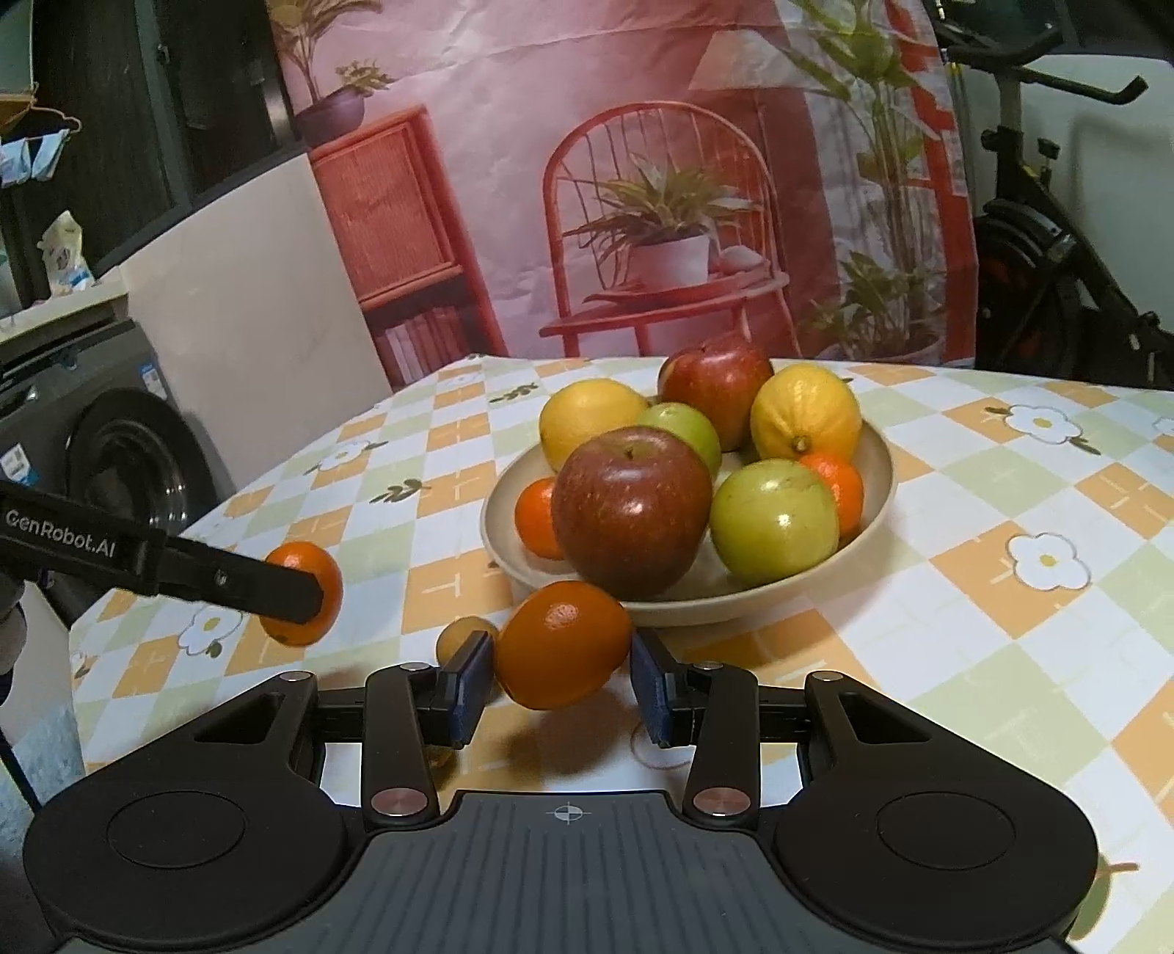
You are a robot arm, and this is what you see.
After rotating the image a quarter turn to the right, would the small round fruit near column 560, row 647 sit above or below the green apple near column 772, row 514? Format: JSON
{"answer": "above"}
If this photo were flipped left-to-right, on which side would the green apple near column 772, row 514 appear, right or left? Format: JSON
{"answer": "left"}
